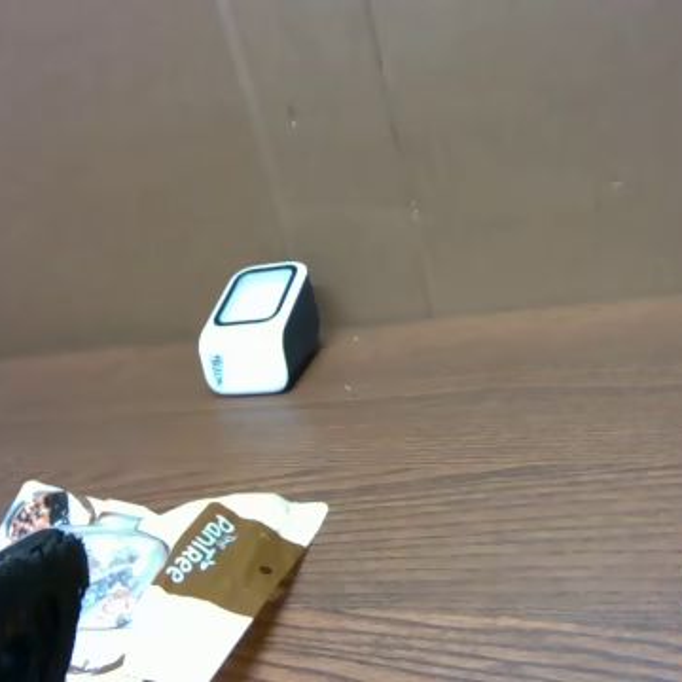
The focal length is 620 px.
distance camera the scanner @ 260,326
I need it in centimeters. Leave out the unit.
56.4
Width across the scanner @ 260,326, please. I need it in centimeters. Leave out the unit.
11.1
